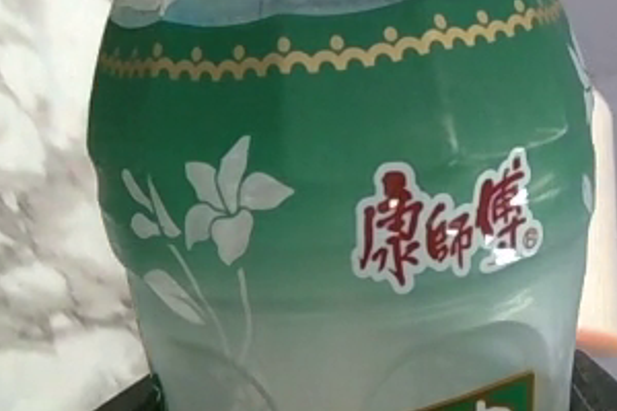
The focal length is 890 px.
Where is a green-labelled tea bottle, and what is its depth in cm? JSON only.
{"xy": [342, 144], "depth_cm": 8.4}
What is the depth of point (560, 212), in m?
0.10
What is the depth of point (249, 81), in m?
0.08
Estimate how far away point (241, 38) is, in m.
0.09
